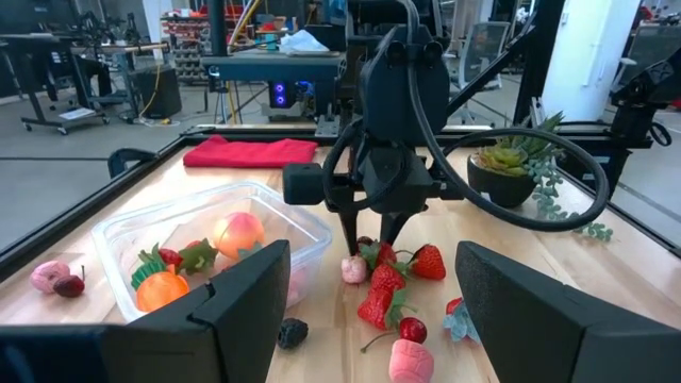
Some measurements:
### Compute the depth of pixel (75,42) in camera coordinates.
3669 mm

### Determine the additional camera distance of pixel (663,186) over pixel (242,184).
2157 mm

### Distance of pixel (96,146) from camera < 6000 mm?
yes

